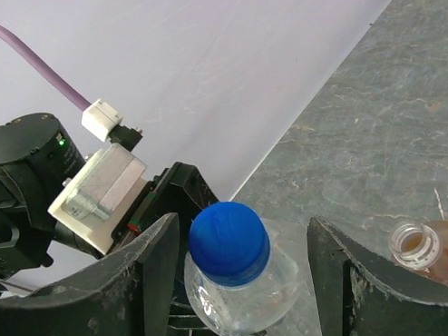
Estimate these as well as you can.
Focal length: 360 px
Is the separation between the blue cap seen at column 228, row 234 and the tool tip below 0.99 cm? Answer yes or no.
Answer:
no
